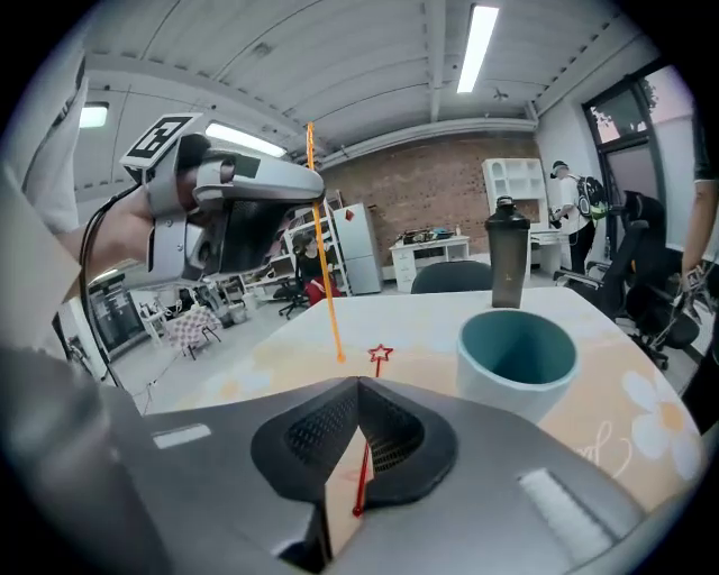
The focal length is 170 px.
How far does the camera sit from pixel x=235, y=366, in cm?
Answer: 36.1 cm
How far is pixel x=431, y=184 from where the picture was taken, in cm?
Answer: 251.4 cm
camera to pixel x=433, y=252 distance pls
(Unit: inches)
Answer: 108.9 in
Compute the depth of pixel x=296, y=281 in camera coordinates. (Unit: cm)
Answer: 273.3 cm
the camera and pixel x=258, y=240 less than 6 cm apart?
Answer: no
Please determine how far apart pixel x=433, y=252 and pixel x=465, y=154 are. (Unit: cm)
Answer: 182.4 cm
